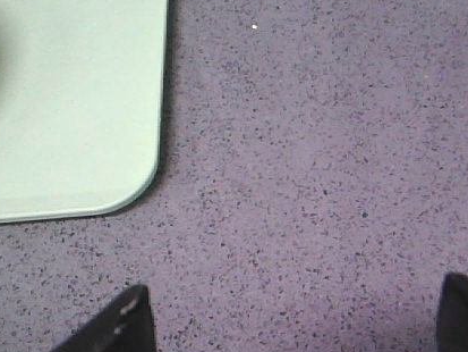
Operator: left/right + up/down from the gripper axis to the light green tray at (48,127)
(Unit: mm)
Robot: 163mm to the left / 32mm down.
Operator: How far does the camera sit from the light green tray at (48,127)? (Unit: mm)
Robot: 363mm.
